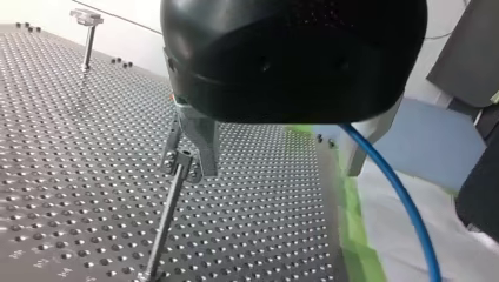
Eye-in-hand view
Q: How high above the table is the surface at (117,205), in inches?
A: approximately 0.0 in
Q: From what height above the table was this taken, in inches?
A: approximately 9.2 in
